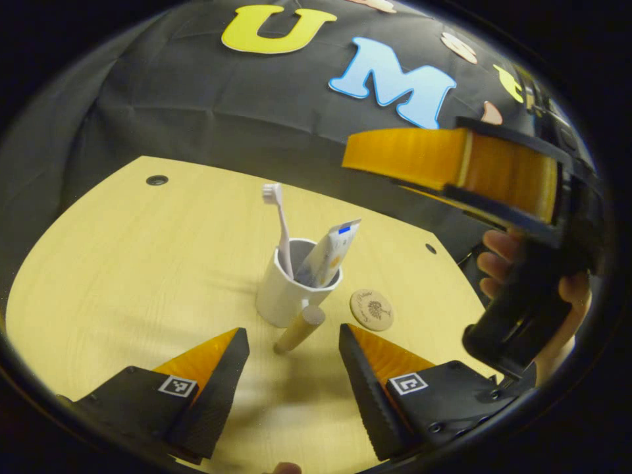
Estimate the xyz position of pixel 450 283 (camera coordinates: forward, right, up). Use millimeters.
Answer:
(566, 441, -162)

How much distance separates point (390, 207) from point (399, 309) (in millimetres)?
463

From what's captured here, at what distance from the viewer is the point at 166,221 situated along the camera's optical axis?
1.014 feet

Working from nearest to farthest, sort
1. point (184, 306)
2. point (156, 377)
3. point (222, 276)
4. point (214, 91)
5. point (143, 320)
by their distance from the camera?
1. point (156, 377)
2. point (143, 320)
3. point (184, 306)
4. point (222, 276)
5. point (214, 91)

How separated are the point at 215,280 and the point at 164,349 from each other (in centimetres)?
13.8

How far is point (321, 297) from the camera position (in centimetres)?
22.5

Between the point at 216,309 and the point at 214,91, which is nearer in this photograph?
the point at 216,309

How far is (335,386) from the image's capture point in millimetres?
209

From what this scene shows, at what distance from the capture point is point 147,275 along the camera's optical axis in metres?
0.218

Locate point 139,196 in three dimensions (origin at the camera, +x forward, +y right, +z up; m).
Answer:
(0.322, -0.368, 0.103)

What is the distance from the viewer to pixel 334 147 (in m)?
0.574

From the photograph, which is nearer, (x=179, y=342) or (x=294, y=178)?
(x=179, y=342)

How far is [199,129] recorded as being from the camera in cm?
47.5

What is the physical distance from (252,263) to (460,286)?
0.677m

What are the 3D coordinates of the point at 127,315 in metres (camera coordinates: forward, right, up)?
(0.160, -0.224, -0.108)

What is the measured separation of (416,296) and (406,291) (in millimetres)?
33

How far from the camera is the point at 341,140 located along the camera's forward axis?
1.846 feet

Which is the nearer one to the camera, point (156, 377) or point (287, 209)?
point (156, 377)

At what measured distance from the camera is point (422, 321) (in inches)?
14.97

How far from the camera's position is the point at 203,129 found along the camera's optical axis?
47.7 cm

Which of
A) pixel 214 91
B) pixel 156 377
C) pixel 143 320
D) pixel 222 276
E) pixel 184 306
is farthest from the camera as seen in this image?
pixel 214 91

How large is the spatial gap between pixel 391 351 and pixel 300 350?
0.581ft

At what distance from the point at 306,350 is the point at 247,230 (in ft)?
0.871
